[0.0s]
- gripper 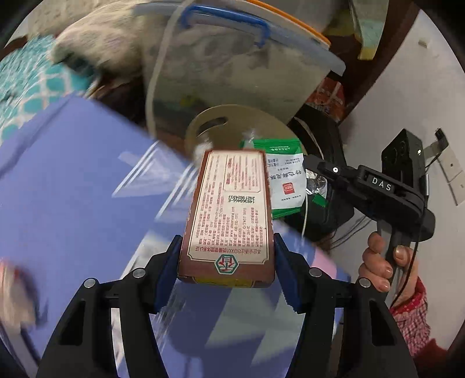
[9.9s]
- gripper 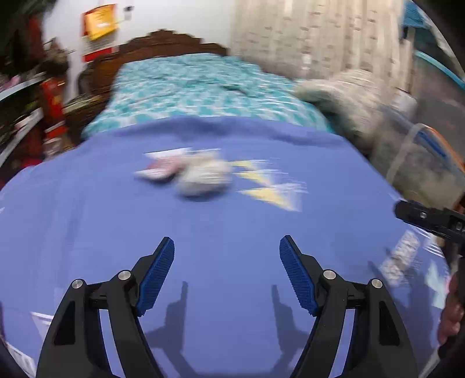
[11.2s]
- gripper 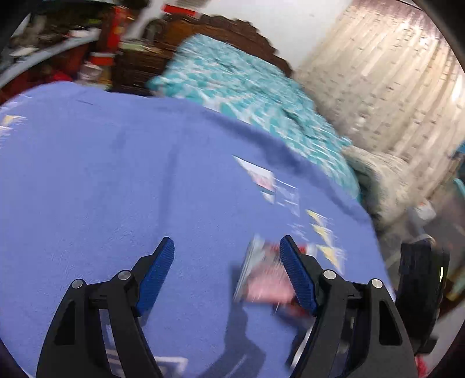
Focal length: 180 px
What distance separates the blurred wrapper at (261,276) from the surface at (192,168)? 16.3 cm
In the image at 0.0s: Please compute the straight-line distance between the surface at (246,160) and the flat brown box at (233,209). 4.7 cm
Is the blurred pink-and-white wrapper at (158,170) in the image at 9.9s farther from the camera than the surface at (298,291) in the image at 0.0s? yes
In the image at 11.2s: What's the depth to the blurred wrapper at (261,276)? 16.2 cm
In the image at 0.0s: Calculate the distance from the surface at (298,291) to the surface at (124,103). 51.4 cm
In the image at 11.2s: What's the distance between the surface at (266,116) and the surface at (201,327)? 72.9 cm
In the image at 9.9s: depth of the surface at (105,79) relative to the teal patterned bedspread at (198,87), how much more 32.9 cm
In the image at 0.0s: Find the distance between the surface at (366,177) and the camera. 14.6 cm
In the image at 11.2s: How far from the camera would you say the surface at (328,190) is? 43.0 cm
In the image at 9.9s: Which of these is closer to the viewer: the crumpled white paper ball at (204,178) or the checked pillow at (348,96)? the crumpled white paper ball
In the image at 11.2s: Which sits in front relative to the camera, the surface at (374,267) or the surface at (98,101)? the surface at (98,101)
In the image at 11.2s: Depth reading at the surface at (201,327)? 11.4 cm
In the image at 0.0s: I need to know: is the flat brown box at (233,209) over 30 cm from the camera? no
